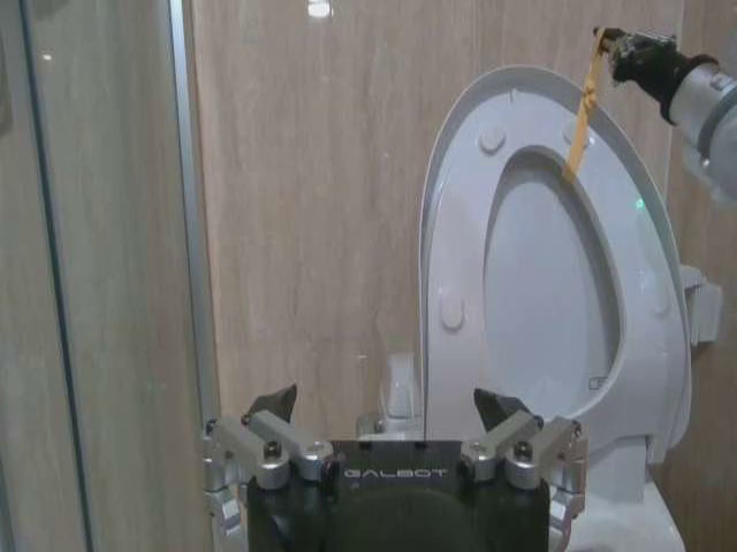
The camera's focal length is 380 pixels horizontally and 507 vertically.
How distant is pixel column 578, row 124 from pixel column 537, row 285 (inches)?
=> 7.5 inches
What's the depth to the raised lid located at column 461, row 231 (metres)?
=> 0.532 metres
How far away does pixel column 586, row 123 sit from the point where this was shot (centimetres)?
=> 55.1 centimetres
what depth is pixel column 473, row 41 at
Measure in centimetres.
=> 80.6 centimetres
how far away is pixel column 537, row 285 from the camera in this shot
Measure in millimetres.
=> 584 millimetres
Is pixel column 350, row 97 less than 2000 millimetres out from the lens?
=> Yes
